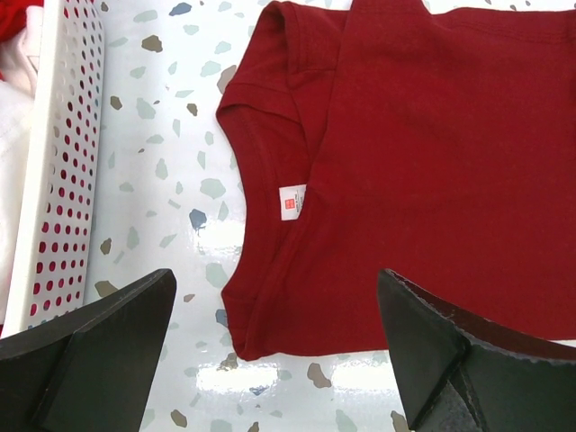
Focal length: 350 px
the small white rectangular label ahead of fingertips along the gripper's axis	10.7 cm
TCP advance needed to reach the basket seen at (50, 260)	4.0 cm
required lateral move for the large deep red soft-cloth t-shirt seen at (435, 162)	Right
the basket left/right of gripper	Left
